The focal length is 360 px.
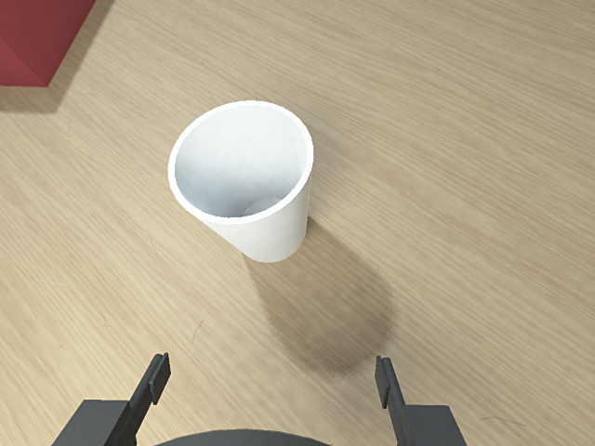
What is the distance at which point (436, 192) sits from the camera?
0.249 metres

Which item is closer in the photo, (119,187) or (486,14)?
(119,187)

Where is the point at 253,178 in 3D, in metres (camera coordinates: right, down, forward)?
(-0.029, -0.029, 0.236)

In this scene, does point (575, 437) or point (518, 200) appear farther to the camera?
point (518, 200)

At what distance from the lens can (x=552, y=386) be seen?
193 millimetres

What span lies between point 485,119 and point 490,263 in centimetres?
11.4

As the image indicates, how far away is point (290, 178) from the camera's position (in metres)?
0.226

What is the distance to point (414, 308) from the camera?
21.8 cm

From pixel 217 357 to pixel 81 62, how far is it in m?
0.313

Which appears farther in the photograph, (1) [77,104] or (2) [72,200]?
(1) [77,104]

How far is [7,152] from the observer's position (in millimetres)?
307

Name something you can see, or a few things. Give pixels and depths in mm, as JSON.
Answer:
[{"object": "cup", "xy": [246, 177], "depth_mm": 233}]

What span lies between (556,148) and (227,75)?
265 mm

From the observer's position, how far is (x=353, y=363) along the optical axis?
8.21 inches

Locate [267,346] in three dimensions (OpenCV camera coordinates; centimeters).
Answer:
(-1.8, 7.5, 21.8)

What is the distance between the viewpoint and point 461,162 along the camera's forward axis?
0.257m

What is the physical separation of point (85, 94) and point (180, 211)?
16.6 cm

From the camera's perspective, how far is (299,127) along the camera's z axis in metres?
0.178
